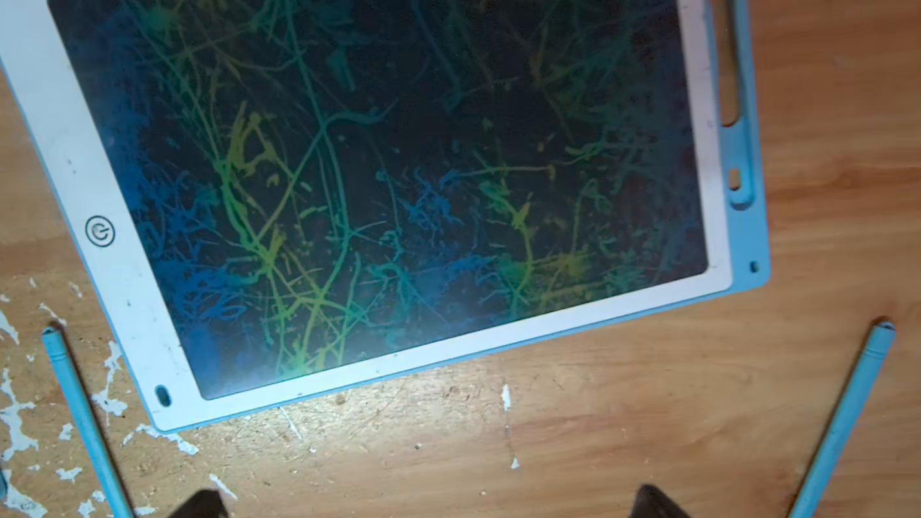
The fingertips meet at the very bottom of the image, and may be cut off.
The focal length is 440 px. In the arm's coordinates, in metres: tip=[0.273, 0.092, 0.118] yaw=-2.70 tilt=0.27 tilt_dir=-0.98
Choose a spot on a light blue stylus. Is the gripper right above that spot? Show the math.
Light blue stylus: at (882, 334)
Where the gripper would land: (442, 341)
Offset right in the image ≈ 0.188 m
Offset up in the image ≈ 0.007 m
Image right, in the arm's axes = (cos(yaw), sin(yaw)) = (cos(-2.70), sin(-2.70)) = (-0.904, -0.427)
Image up, in the arm's axes = (-sin(yaw), cos(yaw)) = (0.427, -0.904)
Move = offset right × image right + offset up × image up = 0.188 × (-0.904, -0.427) + 0.007 × (0.427, -0.904) = (-0.167, -0.087) m
Target = tip + move = (0.273, 0.092) + (-0.167, -0.087) = (0.106, 0.005) m
Distance to move = √((-0.167)² + (-0.087)²) = 0.188 m
Lined up (within 0.02 m)? 0.188 ≥ 0.02, so no
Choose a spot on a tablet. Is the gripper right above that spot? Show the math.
Tablet: at (391, 156)
Where the gripper would land: (442, 341)
Offset right in the image ≈ -0.021 m
Offset up in the image ≈ 0.075 m
Image right, in the arm's axes = (cos(yaw), sin(yaw)) = (cos(-2.70), sin(-2.70)) = (-0.904, -0.427)
Image up, in the arm's axes = (-sin(yaw), cos(yaw)) = (0.427, -0.904)
Move = offset right × image right + offset up × image up = -0.021 × (-0.904, -0.427) + 0.075 × (0.427, -0.904) = (0.051, -0.059) m
Target = tip + move = (0.273, 0.092) + (0.051, -0.059) = (0.324, 0.033) m
Distance to move = √(0.051² + (-0.059)²) = 0.078 m
Lined up (within 0.02 m)? 0.078 ≥ 0.02, so no
